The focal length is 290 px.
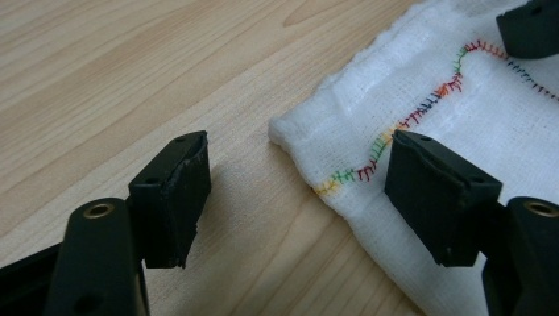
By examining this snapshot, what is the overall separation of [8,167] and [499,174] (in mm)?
172

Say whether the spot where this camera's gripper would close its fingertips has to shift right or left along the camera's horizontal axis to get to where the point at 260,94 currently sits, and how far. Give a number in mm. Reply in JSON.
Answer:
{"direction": "left", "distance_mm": 18}

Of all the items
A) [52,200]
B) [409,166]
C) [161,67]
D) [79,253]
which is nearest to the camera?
[79,253]

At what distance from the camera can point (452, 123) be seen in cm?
9.8

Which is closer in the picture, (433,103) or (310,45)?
(433,103)

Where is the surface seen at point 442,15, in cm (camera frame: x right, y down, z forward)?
(7.6, -6.7, 13.2)

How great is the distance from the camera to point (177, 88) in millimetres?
121

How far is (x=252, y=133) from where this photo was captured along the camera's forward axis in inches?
4.49

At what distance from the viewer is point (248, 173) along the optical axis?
0.353 ft

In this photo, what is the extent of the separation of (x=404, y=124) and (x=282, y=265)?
0.062 meters

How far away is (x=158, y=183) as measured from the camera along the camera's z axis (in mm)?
63

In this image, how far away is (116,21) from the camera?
0.440ft

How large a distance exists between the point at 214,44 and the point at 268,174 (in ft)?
0.224

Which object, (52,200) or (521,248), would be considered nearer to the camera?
(521,248)

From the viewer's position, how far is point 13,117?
113 millimetres

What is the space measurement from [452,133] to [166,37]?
12.6cm

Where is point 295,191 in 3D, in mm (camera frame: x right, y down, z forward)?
(6, 12, 105)

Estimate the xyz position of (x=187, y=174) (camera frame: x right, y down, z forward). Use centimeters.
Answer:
(-2.4, 0.4, 7.5)

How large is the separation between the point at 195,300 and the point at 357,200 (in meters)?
0.060

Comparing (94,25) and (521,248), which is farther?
(94,25)

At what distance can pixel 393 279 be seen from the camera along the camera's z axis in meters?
0.094

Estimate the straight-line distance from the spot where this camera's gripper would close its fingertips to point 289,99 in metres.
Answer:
0.029

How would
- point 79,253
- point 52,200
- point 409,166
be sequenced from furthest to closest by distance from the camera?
point 52,200 → point 409,166 → point 79,253

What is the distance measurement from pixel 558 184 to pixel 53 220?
0.169 m

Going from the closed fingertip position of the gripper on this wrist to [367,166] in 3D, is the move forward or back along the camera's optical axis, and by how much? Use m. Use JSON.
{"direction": "back", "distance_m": 0.021}

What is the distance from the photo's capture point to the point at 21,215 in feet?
0.322

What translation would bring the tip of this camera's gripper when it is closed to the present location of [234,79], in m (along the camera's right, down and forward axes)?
(-0.030, -0.036, 0.012)
